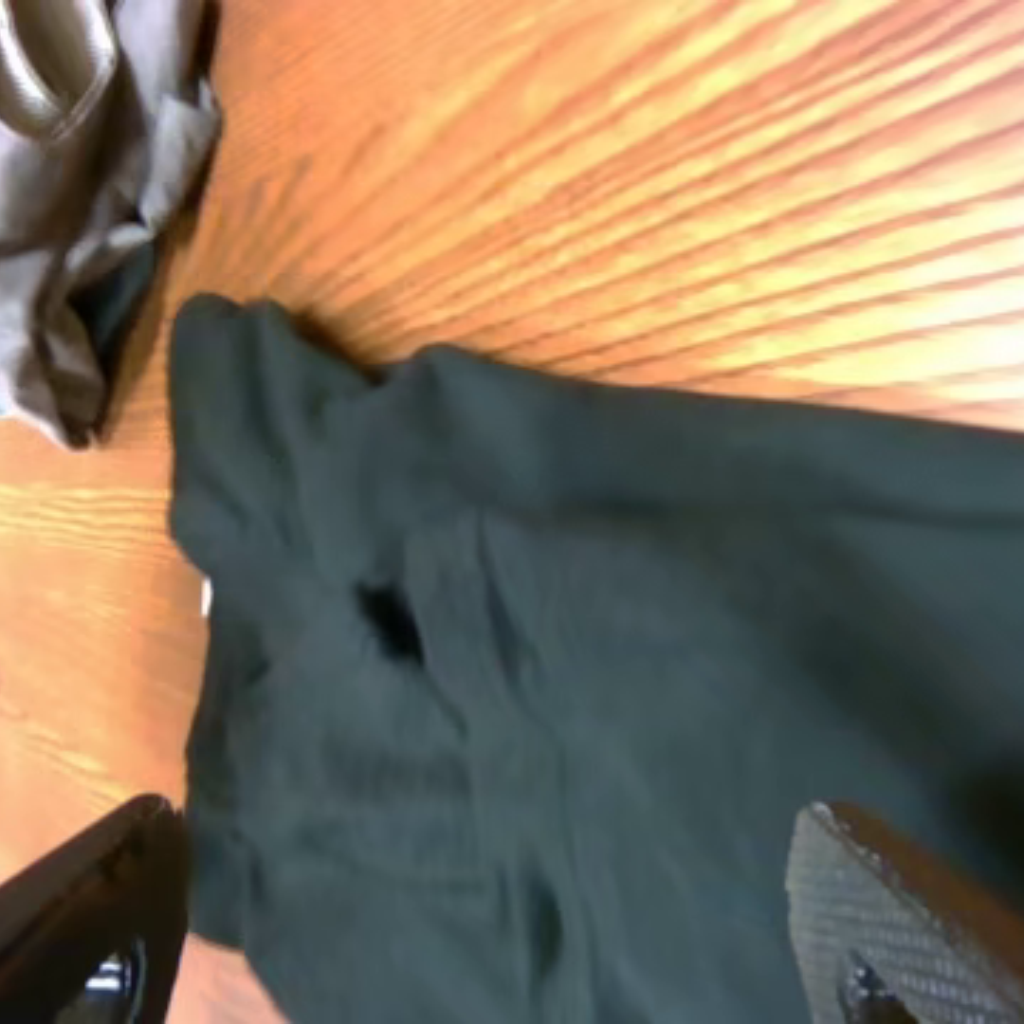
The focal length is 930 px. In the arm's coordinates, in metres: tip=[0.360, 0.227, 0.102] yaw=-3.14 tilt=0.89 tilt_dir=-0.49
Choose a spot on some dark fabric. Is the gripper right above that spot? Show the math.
Dark fabric: at (618, 615)
Where the gripper would land: (927, 681)
Error right in the image: about -0.061 m
Error up in the image: about 0.006 m
Image right, in the arm's axes = (cos(yaw), sin(yaw)) = (cos(-3.14), sin(-3.14)) = (-1.000, -0.002)
Image up, in the arm's axes = (-sin(yaw), cos(yaw)) = (0.002, -1.000)
Move = error right * image right + error up * image up = -0.061 * (-1.000, -0.002) + 0.006 * (0.002, -1.000) = (0.061, -0.006) m
New position = tip + move = (0.360, 0.227) + (0.061, -0.006) = (0.421, 0.221) m
Distance to move = sqrt(0.061^2 + (-0.006)^2) = 0.061 m
Lined up (within 0.02 m)? 0.061 >= 0.02, so no
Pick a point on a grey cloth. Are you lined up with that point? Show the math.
Grey cloth: at (49, 112)
Where the gripper would land: (927, 681)
Error right in the image: about -0.315 m
Error up in the image: about 0.174 m
Image right, in the arm's axes = (cos(yaw), sin(yaw)) = (cos(-3.14), sin(-3.14)) = (-1.000, -0.002)
Image up, in the arm's axes = (-sin(yaw), cos(yaw)) = (0.002, -1.000)
Move = error right * image right + error up * image up = -0.315 * (-1.000, -0.002) + 0.174 * (0.002, -1.000) = (0.315, -0.173) m
New position = tip + move = (0.360, 0.227) + (0.315, -0.173) = (0.675, 0.054) m
Distance to move = sqrt(0.315^2 + (-0.173)^2) = 0.359 m
Lined up (within 0.02 m)? 0.359 >= 0.02, so no
